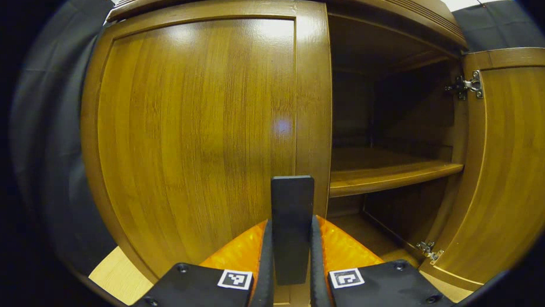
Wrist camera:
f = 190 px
In terms of depth, which comes first from the camera: pixel (189,75) or pixel (370,33)?
Answer: Pixel (189,75).
Tell me if pixel (133,202) is beyond 40 centimetres from the camera. (Y/N)
Answer: N.
Estimate the camera's range to pixel (249,199).
Answer: 17 centimetres.
Of the two, pixel (407,218) and pixel (217,229), which is closest to the camera?
Answer: Pixel (217,229).
